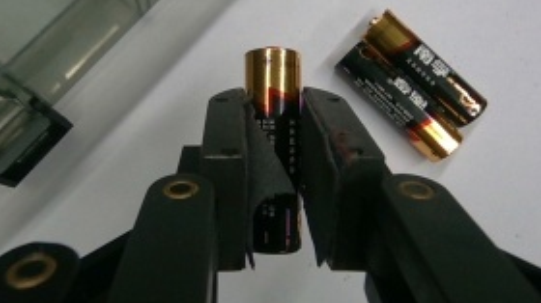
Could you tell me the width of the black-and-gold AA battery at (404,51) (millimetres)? 11
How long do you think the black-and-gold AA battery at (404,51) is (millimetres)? 48
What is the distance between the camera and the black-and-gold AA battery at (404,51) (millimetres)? 145
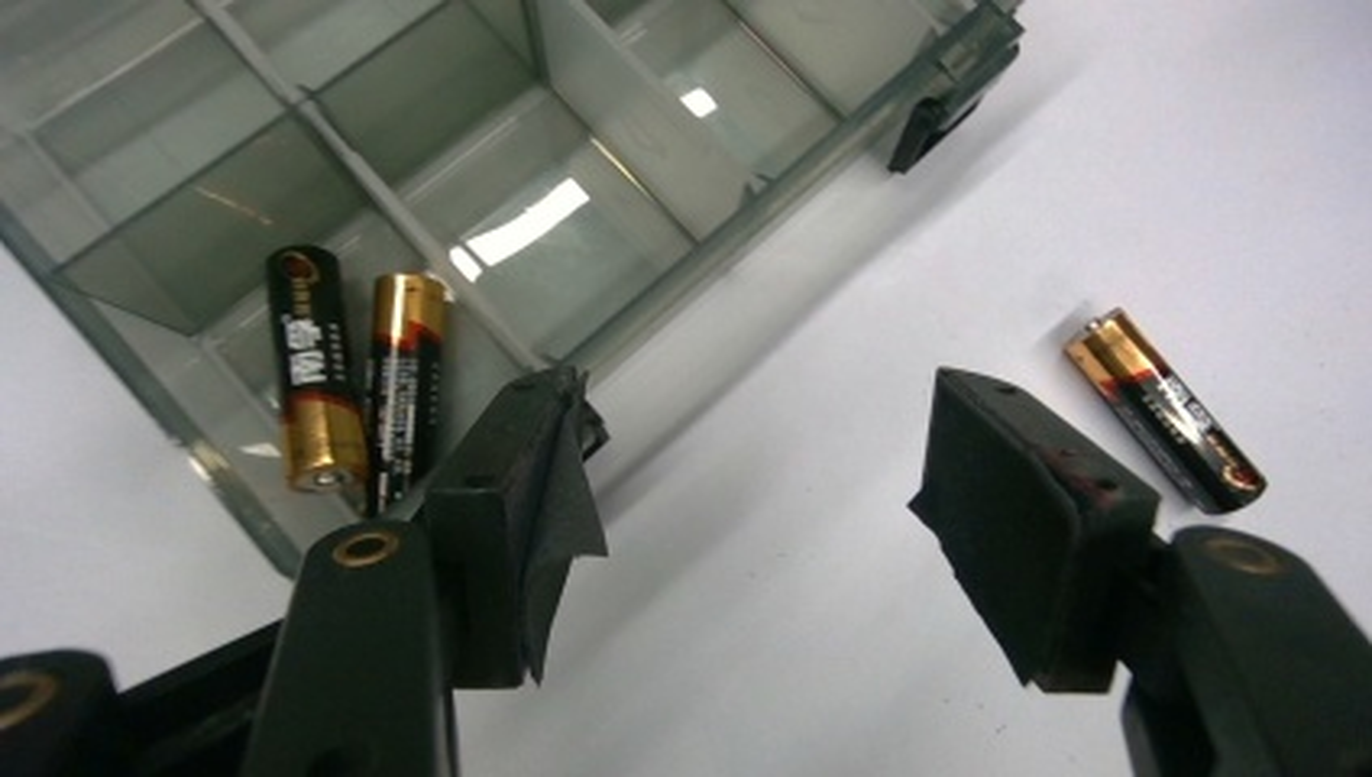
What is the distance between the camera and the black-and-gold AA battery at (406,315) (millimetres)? 139
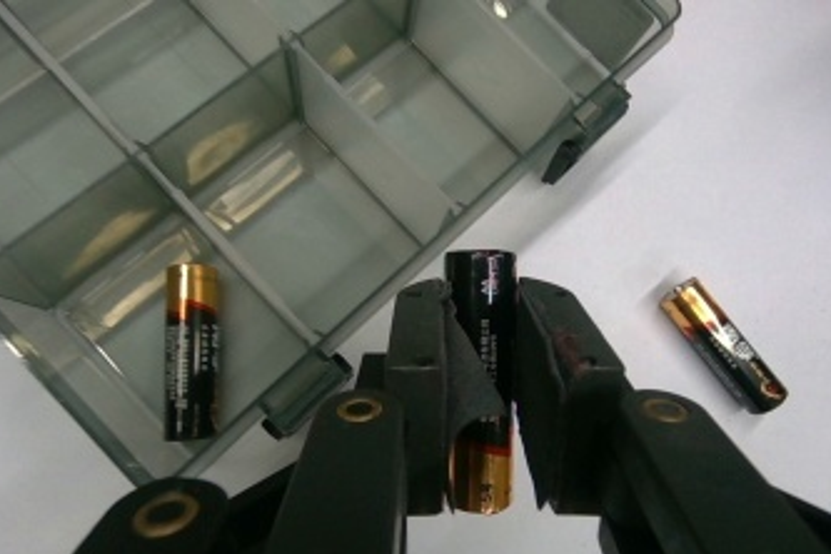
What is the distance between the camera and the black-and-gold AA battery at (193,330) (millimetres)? 149
